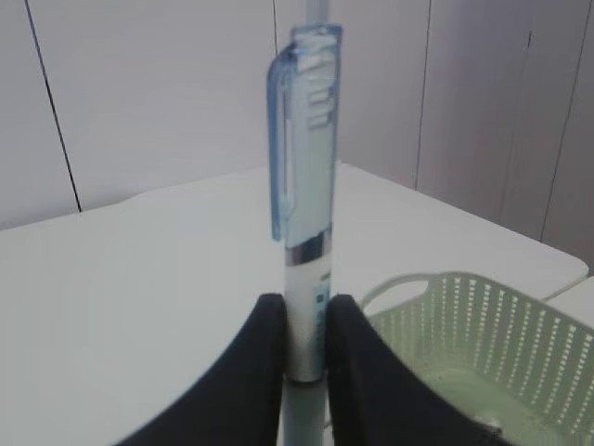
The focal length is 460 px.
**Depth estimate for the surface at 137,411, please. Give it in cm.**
38.3 cm from the camera.

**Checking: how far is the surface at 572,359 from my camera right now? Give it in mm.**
330 mm, roughly.

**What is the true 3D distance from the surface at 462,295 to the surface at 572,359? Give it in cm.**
Roughly 8.9 cm.

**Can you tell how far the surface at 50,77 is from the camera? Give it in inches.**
Estimated at 27.7 in.

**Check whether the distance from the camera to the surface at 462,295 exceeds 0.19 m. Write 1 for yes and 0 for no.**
1

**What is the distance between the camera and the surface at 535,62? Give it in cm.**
The surface at 535,62 sits about 132.2 cm away.

